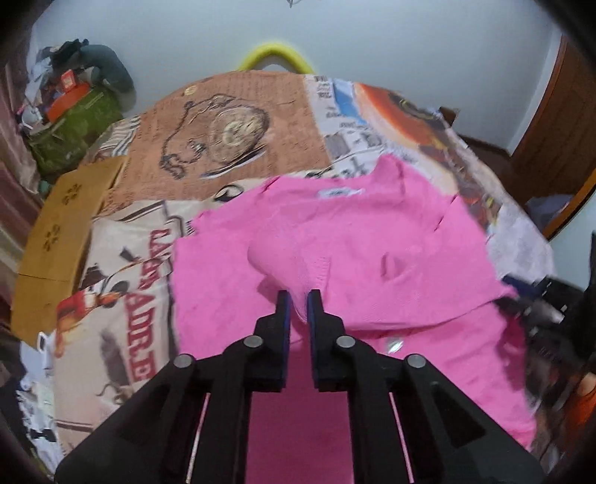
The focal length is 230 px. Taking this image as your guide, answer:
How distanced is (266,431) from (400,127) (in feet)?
1.74

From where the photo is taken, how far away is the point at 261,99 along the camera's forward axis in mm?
418

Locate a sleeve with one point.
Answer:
(294,260)

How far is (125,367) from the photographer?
15.0cm

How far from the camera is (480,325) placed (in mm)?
153

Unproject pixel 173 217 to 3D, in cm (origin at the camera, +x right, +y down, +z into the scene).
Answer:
(-19.7, -3.7, 31.9)

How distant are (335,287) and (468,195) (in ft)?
0.78

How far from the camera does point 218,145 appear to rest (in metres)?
0.38

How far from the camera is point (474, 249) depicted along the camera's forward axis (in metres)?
0.20

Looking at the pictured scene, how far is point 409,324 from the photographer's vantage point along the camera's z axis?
0.506 ft

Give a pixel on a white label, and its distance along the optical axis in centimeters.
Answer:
(337,192), 25.3 centimeters

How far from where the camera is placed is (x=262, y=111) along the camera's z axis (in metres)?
0.39

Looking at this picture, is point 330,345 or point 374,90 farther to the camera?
point 374,90

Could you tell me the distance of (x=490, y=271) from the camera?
18.0 cm

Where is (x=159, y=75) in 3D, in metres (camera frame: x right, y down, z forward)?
(-0.799, -0.951, 0.867)

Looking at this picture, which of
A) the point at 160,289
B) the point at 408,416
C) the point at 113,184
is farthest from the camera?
the point at 113,184

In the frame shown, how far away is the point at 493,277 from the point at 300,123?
0.38 metres

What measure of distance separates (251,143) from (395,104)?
0.36 meters

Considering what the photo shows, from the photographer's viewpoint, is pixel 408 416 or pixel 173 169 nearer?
pixel 408 416
